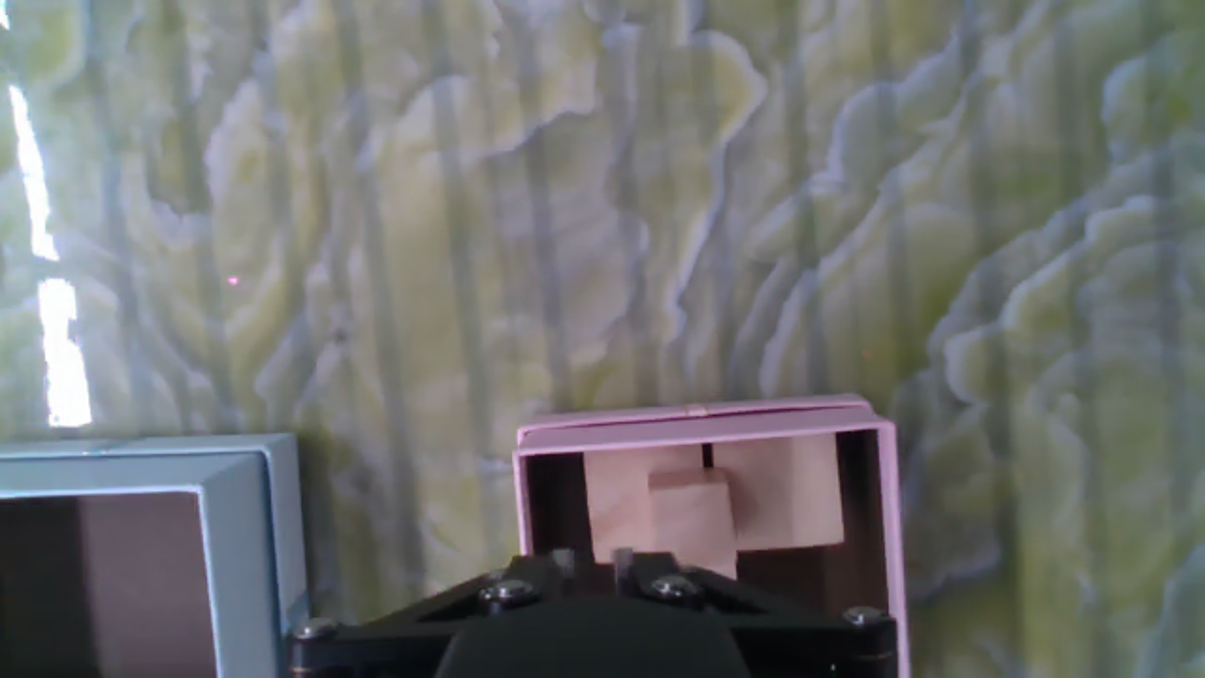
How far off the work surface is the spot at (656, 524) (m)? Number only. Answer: 0.063
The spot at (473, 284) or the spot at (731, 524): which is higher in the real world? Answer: spot at (731, 524)
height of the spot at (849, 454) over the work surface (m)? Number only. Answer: 0.049
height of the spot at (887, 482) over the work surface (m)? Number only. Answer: 0.070
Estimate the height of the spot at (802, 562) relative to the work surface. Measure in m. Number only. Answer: 0.044
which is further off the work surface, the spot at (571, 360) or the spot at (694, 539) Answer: spot at (694, 539)
